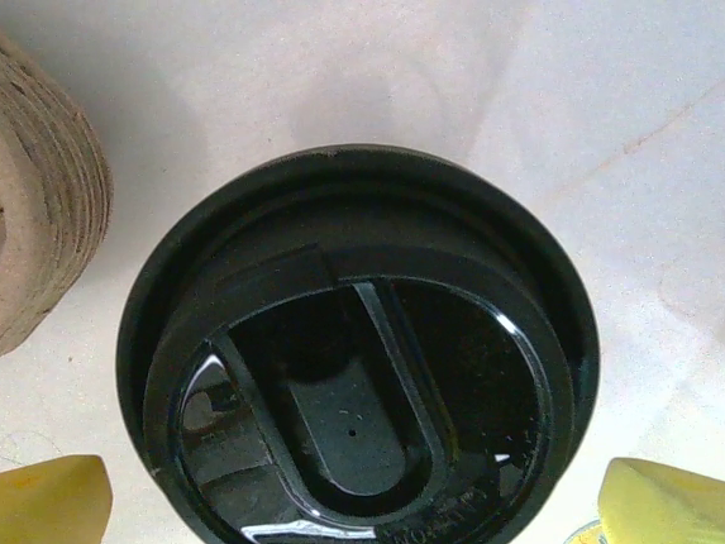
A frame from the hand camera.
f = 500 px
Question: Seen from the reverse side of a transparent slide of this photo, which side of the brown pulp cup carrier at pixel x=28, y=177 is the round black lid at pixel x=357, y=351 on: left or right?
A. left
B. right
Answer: A.

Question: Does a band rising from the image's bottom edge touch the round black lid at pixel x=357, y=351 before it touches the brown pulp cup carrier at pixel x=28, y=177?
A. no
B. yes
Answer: B.

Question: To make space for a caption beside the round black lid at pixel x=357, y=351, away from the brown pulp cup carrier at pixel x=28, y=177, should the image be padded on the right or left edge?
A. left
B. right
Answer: B.

